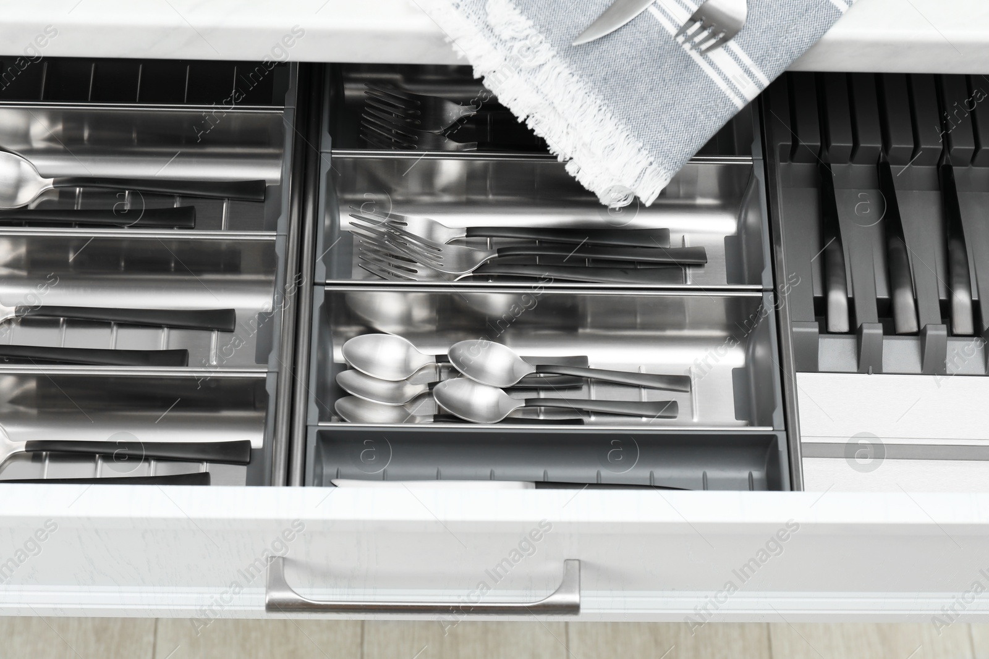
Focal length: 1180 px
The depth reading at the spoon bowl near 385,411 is 66 centimeters.
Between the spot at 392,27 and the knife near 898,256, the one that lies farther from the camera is the knife near 898,256.
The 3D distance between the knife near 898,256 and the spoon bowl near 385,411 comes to 30 centimeters.
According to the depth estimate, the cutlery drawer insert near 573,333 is 69 centimeters from the camera.
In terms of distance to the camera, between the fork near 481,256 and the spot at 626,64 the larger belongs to the fork near 481,256.
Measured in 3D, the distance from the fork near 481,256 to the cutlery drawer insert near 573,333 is 7 centimeters.
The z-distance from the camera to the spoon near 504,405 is 66 centimeters.
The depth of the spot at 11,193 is 69 centimeters.
